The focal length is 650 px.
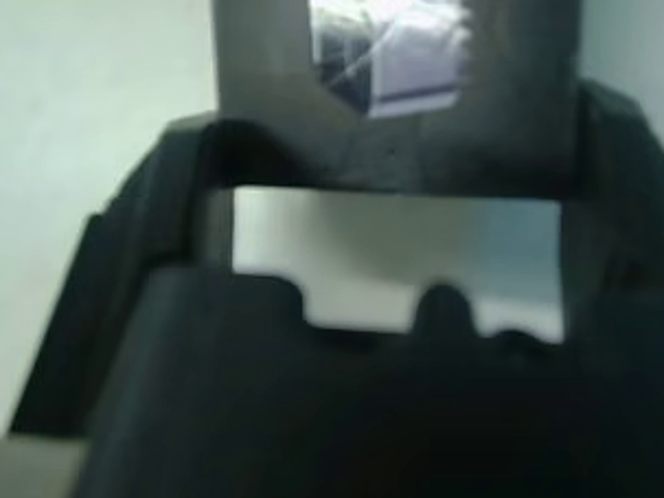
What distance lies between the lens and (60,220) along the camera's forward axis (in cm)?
14.4

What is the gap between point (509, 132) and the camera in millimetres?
91

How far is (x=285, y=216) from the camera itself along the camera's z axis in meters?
0.138

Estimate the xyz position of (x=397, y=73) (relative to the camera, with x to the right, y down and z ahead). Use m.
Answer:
(0.009, -0.025, 0.090)

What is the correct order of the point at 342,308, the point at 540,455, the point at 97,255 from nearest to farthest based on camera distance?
the point at 540,455 < the point at 97,255 < the point at 342,308

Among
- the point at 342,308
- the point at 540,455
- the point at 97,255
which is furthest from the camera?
the point at 342,308

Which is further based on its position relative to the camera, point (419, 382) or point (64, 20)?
point (64, 20)

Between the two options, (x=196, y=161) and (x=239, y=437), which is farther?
(x=196, y=161)

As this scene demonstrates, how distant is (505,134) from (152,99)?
0.087 m

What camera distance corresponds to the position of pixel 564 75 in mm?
87

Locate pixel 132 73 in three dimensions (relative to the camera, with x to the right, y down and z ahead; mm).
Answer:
(-45, -40, 148)

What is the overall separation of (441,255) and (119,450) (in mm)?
93

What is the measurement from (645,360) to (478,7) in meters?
0.053

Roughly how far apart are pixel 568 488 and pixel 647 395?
0.011 metres

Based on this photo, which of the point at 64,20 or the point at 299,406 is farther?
the point at 64,20

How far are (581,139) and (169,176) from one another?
0.059m

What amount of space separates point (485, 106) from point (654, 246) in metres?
0.031

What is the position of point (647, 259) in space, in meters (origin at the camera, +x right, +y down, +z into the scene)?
(0.036, 0.001, 0.071)

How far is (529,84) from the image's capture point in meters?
0.088

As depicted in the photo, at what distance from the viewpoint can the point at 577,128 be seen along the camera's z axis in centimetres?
9.1

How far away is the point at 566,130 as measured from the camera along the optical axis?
0.293 feet

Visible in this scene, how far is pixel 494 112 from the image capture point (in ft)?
0.295

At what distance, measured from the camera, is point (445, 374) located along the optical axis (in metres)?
0.053
